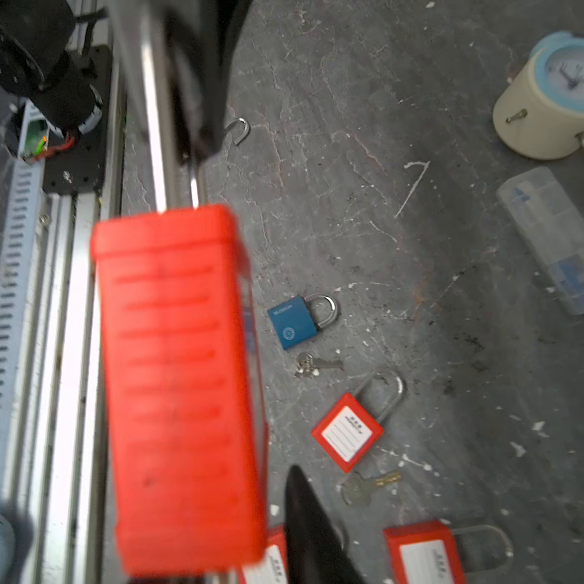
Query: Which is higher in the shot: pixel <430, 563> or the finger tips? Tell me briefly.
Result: In the shot, the finger tips appear higher than pixel <430, 563>.
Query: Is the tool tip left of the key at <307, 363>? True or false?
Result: true
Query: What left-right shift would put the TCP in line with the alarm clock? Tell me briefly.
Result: Estimate: 0.29 m right.
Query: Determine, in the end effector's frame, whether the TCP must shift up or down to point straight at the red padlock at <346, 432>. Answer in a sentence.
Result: Move the gripper down.
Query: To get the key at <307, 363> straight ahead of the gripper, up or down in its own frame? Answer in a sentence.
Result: It's down in the gripper's frame.
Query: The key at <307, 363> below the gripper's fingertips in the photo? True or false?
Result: False.
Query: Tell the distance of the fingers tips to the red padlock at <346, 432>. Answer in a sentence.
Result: That's about 0.20 m.
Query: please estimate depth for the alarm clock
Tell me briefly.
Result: Estimated at 0.28 m.
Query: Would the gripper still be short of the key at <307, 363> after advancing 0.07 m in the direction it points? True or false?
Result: true
